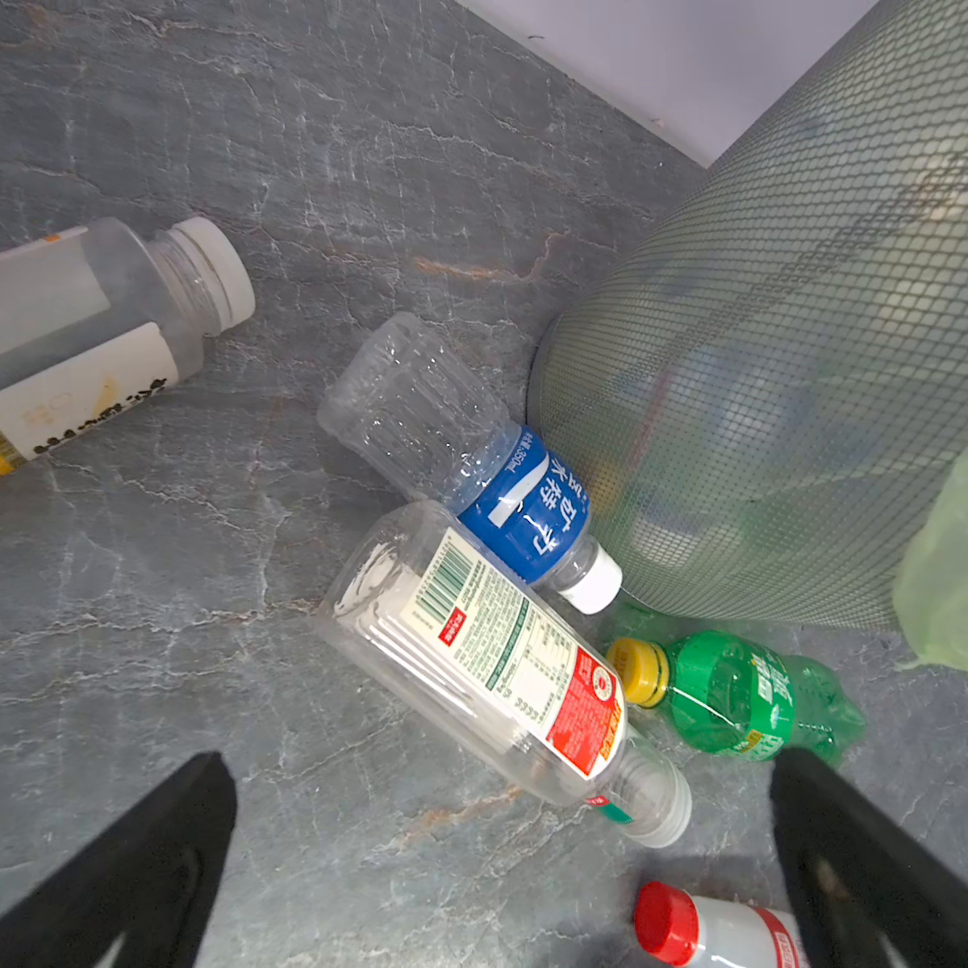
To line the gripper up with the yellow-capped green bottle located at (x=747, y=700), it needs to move 5.3 inches right.
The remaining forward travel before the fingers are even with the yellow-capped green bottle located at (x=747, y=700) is 5.6 inches.
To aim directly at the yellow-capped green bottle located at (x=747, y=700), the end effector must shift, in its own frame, down.
